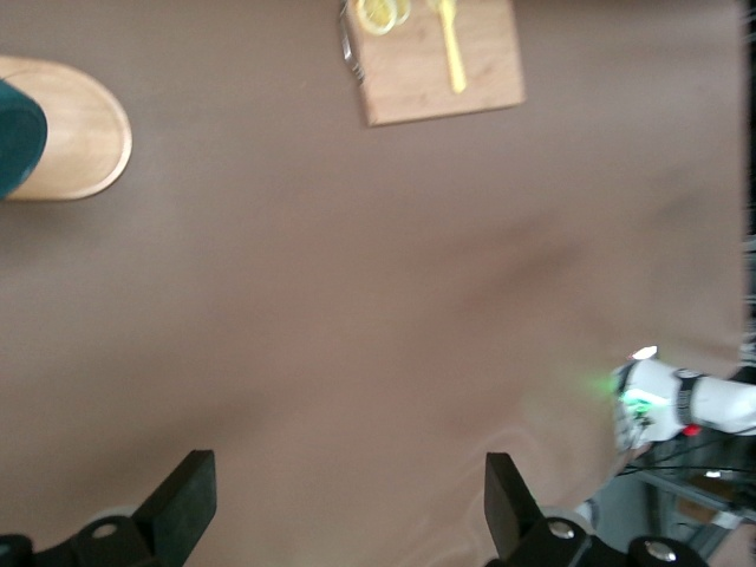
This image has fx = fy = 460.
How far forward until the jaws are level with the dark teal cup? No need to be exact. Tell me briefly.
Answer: Approx. 12 cm.
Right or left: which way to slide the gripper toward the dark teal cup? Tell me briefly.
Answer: Should be left.
